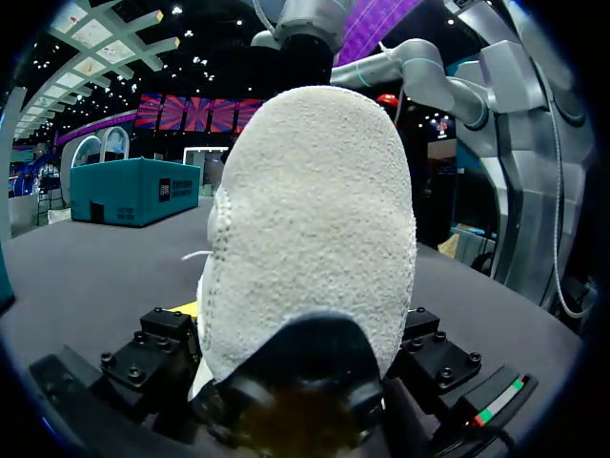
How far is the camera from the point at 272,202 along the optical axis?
5.4 centimetres

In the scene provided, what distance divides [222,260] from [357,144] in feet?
0.177

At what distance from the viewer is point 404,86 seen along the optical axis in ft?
1.144

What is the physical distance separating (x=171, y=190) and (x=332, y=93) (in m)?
0.514

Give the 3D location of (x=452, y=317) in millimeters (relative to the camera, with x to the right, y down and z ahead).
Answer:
(147, 85, 137)

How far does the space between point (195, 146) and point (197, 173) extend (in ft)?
17.706

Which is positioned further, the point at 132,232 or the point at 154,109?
the point at 154,109

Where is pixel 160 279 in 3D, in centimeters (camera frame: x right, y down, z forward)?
(-14.0, 5.2, 16.7)

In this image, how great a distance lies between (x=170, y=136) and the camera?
4.308m

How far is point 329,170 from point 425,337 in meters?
0.077

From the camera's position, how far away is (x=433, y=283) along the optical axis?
210mm

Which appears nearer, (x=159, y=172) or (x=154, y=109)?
(x=159, y=172)

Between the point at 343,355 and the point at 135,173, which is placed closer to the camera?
the point at 343,355

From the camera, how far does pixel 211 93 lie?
15.160 feet

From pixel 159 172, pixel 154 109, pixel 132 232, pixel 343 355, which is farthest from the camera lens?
pixel 154 109

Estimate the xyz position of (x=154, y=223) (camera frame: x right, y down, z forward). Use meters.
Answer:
(-0.317, -0.010, 0.367)

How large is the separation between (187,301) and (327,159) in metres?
0.156

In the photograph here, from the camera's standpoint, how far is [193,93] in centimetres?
432.2

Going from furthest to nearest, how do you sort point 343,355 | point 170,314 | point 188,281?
point 188,281 > point 170,314 > point 343,355

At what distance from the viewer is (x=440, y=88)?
12.27 inches

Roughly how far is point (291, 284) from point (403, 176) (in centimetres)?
5.2

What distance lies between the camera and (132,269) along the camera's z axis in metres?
0.169

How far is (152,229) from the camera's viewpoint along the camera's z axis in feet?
1.066
